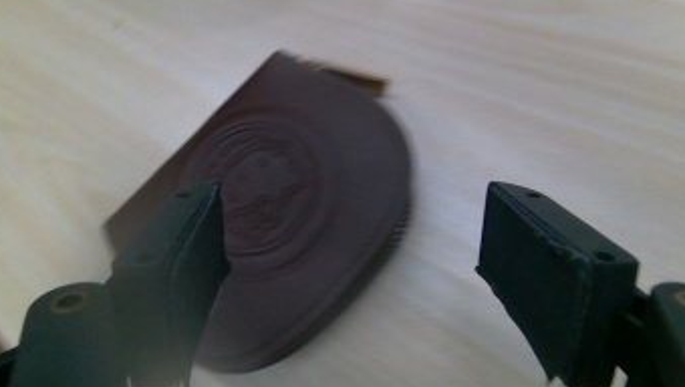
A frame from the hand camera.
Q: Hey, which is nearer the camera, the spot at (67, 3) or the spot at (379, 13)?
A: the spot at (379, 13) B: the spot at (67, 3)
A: A
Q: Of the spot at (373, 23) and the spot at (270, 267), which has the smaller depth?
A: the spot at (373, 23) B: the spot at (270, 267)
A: B
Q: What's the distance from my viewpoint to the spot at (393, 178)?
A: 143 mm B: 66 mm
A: A
